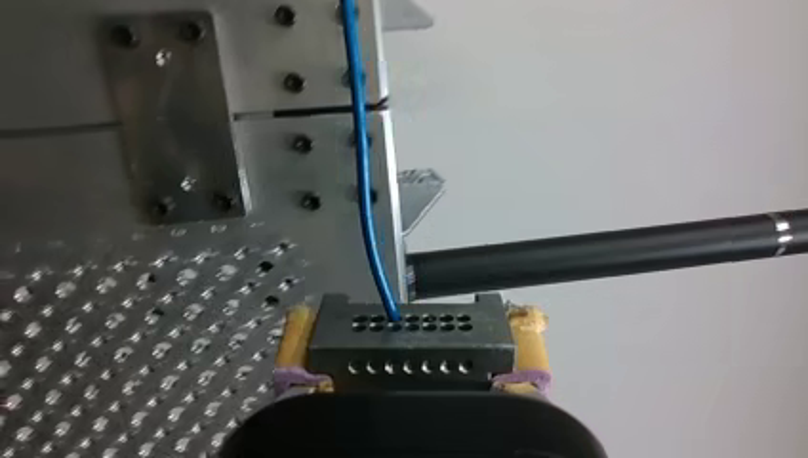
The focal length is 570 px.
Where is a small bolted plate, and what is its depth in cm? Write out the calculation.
Location: (159, 46)
Edge pixels: (121, 126), (227, 107)
Span in pixels = sqrt((227 - 121)**2 + (126 - 107)**2) = 108 px
Actual span ~ 5.1 cm
Depth = focal length * actual span / span in pixels = 570 * 5.1 / 108 = 26.9 cm
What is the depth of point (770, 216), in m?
0.381
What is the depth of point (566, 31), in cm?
32.3
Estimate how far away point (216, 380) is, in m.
0.319
